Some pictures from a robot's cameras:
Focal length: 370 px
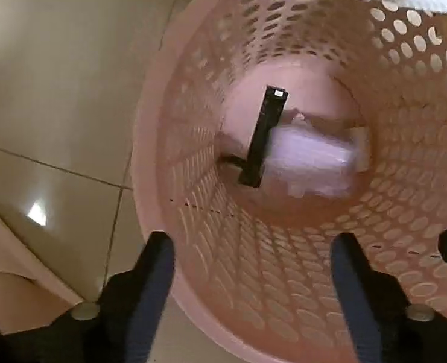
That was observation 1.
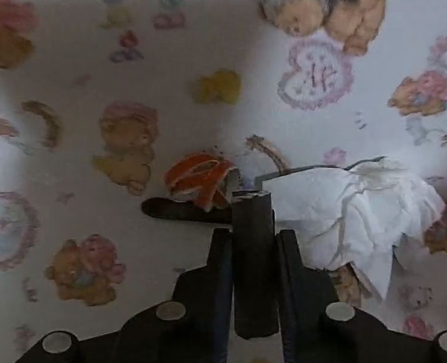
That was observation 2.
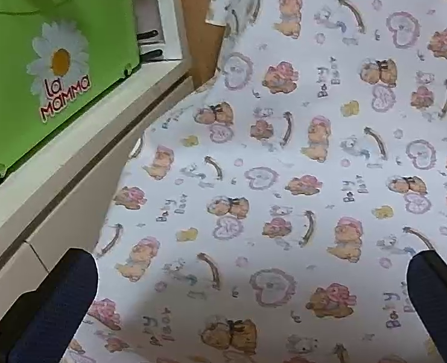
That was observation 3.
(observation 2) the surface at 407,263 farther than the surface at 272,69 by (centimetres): 4.1
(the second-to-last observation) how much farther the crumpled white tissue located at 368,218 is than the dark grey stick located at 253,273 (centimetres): 2.5
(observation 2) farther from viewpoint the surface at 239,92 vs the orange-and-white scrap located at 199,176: orange-and-white scrap located at 199,176
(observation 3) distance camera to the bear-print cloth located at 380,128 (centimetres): 34.6
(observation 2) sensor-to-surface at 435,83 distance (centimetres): 10.9
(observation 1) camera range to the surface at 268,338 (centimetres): 18.0
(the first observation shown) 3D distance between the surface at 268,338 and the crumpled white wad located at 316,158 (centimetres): 21.5
